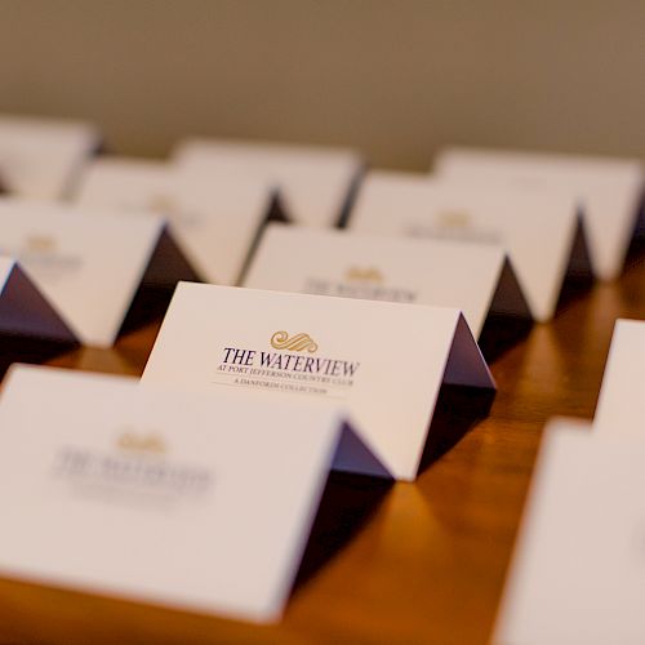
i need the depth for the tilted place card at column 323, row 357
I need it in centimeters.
50.5 centimetres
